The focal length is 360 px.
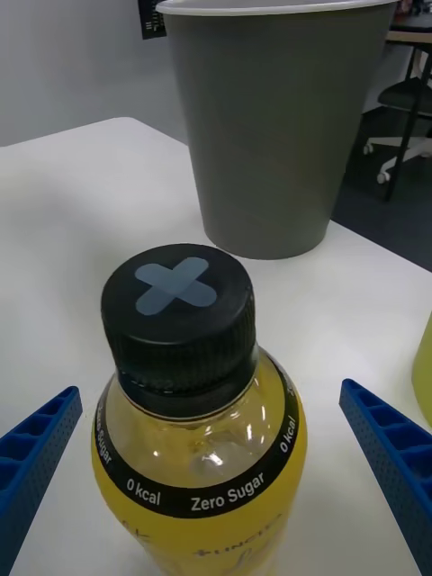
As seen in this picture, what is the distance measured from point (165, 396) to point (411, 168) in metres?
2.576

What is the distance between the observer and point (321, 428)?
25.8 cm

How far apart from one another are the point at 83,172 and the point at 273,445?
2.051 feet

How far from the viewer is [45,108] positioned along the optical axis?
145.9 cm

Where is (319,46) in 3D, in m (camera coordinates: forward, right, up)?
(0.247, 0.075, 0.173)

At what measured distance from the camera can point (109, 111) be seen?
162.4 cm

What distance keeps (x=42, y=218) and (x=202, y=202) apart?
250mm

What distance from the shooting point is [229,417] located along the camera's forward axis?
80 millimetres

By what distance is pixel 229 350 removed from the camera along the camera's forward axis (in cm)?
6.6

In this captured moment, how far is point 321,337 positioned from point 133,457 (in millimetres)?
266

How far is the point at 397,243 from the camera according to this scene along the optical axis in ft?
5.331

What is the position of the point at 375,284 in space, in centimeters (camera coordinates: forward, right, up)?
(36.6, 16.9, 0.6)

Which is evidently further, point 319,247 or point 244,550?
point 319,247

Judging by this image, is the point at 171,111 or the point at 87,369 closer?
the point at 87,369

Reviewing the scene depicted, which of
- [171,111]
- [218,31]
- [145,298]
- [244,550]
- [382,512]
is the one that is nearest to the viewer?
[145,298]

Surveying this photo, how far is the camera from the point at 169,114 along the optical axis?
1.820 m

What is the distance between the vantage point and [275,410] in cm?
8.8

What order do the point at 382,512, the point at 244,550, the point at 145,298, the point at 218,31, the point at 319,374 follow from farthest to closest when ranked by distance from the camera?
the point at 319,374
the point at 218,31
the point at 382,512
the point at 244,550
the point at 145,298

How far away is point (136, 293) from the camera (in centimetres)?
6.9

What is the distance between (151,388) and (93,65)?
5.854ft

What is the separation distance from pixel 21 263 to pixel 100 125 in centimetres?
49.4

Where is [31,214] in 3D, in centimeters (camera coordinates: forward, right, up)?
(51.3, -26.4, 11.2)
